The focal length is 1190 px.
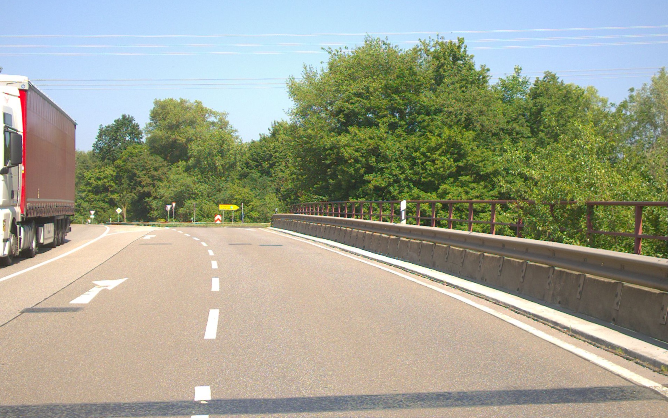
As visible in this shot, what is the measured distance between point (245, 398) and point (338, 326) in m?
4.46

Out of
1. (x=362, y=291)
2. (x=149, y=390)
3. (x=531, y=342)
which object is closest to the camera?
(x=149, y=390)

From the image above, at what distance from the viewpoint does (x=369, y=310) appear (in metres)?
15.0

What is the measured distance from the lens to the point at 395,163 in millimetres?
61026

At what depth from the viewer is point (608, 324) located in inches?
501

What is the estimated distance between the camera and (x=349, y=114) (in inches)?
2519

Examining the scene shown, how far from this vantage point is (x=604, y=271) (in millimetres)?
13092

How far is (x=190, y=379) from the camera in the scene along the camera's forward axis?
9.46m

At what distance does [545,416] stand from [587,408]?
1.77ft

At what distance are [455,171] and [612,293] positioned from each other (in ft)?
155

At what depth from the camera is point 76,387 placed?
9.14 meters

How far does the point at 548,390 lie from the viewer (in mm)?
9060

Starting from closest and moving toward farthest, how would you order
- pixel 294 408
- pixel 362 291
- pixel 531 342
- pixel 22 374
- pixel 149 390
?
1. pixel 294 408
2. pixel 149 390
3. pixel 22 374
4. pixel 531 342
5. pixel 362 291

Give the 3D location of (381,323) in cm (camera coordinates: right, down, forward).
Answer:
(56, 134, 1356)

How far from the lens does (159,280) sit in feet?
65.8

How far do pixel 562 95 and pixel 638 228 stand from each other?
48917mm

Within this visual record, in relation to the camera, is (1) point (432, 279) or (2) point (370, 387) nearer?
(2) point (370, 387)

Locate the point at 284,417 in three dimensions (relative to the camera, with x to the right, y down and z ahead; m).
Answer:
(-0.32, 1.42, 8.03)

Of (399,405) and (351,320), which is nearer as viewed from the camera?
(399,405)

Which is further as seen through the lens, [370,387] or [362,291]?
[362,291]

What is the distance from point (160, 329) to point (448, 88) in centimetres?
5453

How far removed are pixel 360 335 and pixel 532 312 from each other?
294 cm

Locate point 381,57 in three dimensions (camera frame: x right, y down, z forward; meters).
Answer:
(2.68, -7.89, 64.36)
